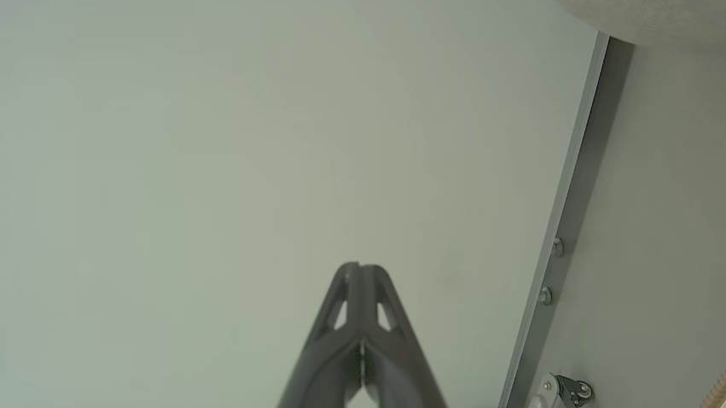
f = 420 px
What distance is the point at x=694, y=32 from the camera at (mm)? 247
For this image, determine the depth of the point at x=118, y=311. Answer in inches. 27.1
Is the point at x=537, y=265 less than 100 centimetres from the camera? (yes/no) yes
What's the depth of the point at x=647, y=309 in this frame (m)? 0.611
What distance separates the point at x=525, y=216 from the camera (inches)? 28.7
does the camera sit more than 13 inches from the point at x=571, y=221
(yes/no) yes
